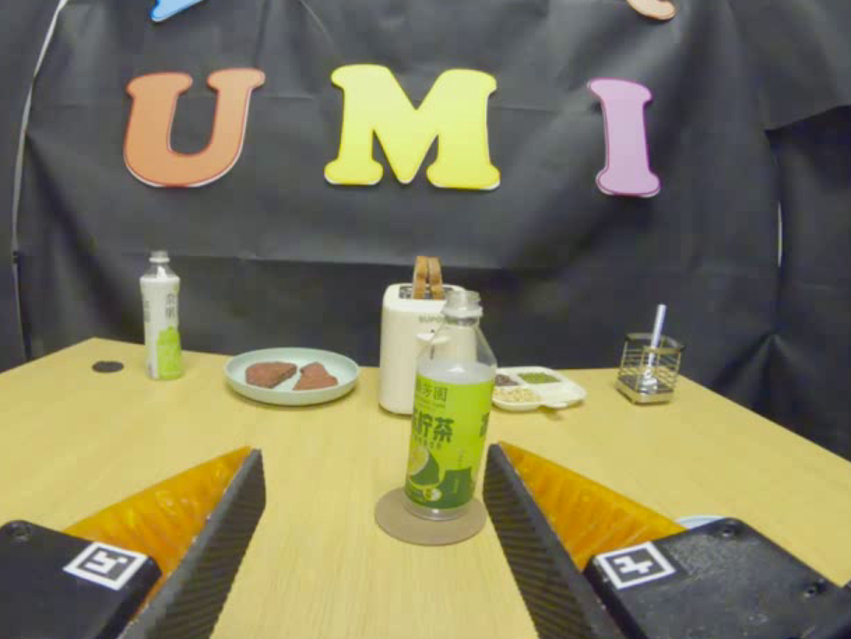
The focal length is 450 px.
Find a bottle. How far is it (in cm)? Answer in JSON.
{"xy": [457, 367], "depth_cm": 30.2}
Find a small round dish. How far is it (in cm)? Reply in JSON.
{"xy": [289, 397], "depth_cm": 53.2}
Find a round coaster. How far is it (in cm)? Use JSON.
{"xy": [419, 530], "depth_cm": 29.0}
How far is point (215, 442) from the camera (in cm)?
41.5
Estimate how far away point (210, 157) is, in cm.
79.7
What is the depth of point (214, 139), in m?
0.797
